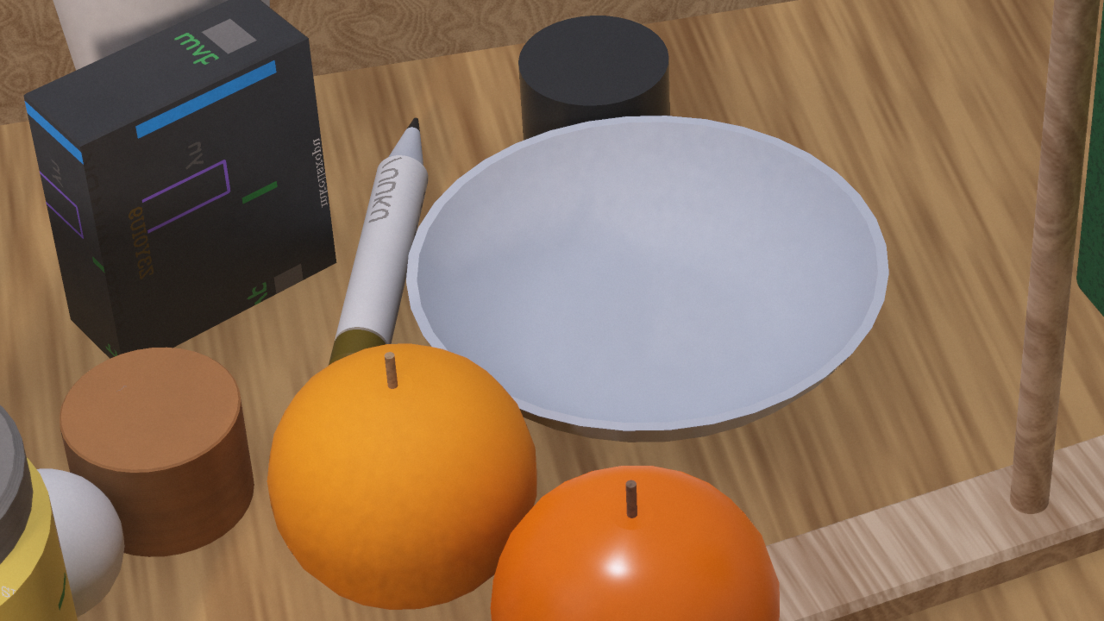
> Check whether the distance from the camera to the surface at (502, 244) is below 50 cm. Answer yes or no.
no
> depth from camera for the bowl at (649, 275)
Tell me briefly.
The camera is 82.5 cm from the bowl at (649, 275).
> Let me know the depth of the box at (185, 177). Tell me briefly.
About 78.3 cm.
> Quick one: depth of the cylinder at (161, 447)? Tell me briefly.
It's roughly 73.9 cm from the lens.
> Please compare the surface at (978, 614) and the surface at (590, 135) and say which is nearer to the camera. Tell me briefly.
I'd say the surface at (978, 614).
